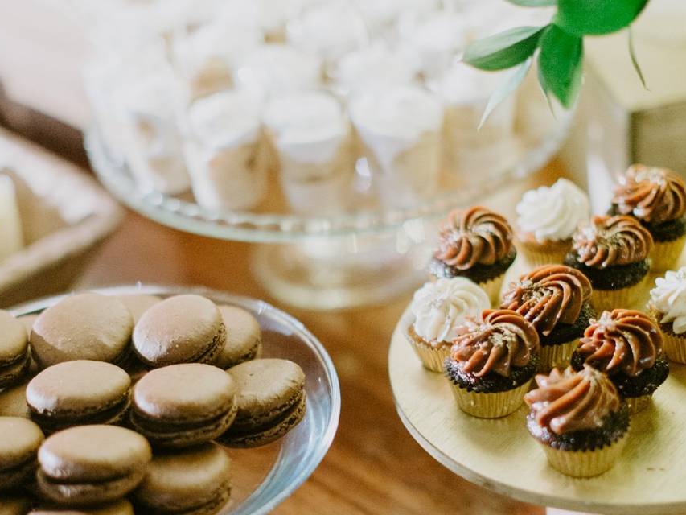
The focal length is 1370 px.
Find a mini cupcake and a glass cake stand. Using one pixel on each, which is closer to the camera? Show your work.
Mini cupcake: pixel (578, 421), depth ~ 55.5 cm
Glass cake stand: pixel (343, 240), depth ~ 95.0 cm
Depths: 55.5 < 95.0
Closer: mini cupcake
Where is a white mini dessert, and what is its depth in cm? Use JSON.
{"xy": [400, 141], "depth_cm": 79.7}
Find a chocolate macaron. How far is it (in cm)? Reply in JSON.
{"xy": [91, 465], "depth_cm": 53.5}
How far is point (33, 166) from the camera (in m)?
0.902
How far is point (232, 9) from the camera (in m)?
0.952
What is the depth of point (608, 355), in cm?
58.1
